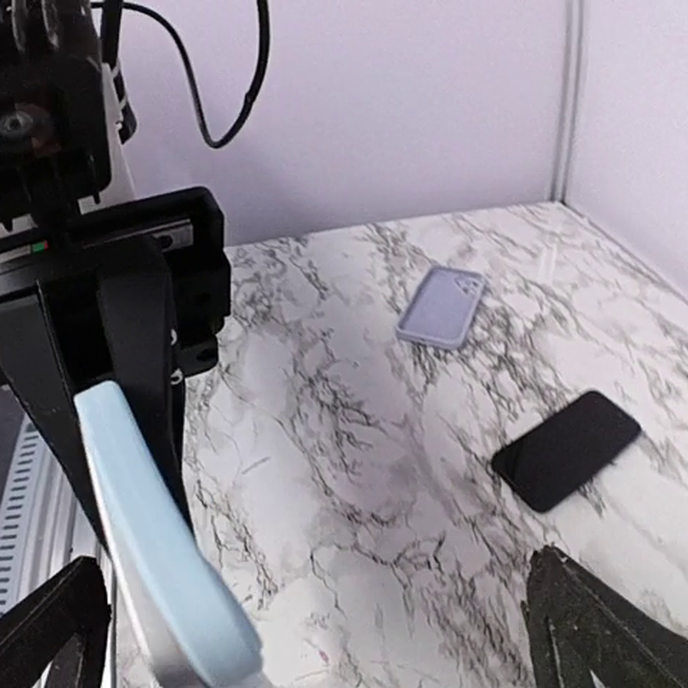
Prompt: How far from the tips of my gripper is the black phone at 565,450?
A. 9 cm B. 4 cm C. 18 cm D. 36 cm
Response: D. 36 cm

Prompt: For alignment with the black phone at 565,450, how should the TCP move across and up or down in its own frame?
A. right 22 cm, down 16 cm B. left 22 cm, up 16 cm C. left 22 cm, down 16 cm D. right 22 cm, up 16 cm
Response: A. right 22 cm, down 16 cm

